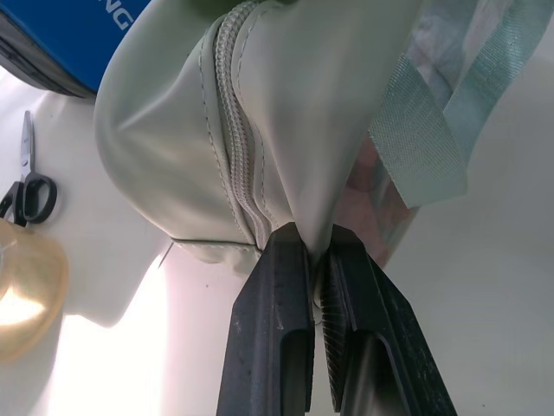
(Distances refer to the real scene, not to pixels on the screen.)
est. distance point (112, 328) to point (13, 323) - 7.0 cm
point (106, 105)-point (48, 60) closer to camera - point (106, 105)
which nearer point (112, 328) or point (332, 80) - point (332, 80)
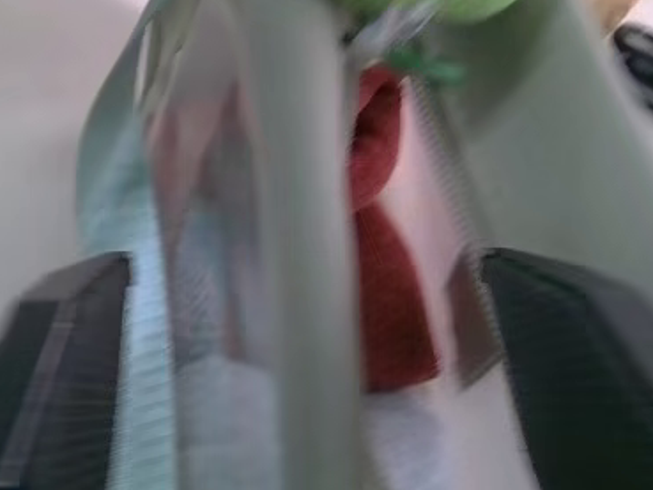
est. distance point (117, 285) to point (437, 117) - 7.6 cm
point (448, 103)-point (634, 55) closer to camera - point (448, 103)
which nearer point (437, 117) or point (117, 285) - point (117, 285)
